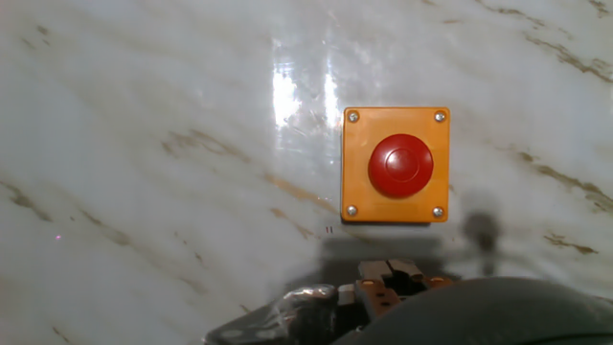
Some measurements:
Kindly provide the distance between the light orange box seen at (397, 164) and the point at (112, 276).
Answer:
Around 26 cm
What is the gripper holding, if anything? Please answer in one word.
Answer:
Nothing
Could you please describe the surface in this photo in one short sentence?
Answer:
It is a shiny, pale surface that looks like marble.
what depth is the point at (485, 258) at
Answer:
Around 36 cm
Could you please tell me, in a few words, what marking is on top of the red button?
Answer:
A thin circle outline
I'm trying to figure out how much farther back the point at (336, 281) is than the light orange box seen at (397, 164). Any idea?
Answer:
Around 9 cm
